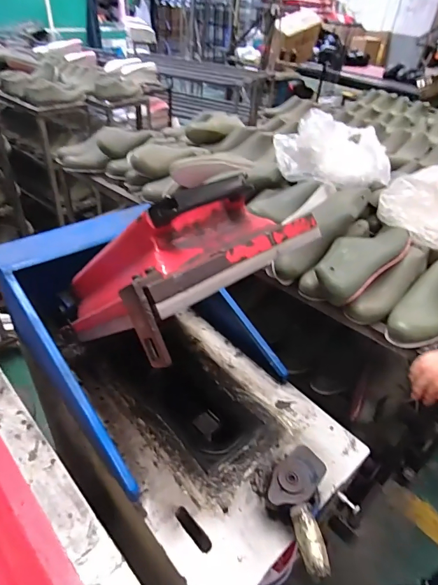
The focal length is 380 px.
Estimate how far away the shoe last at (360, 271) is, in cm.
75.0
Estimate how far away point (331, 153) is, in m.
0.801
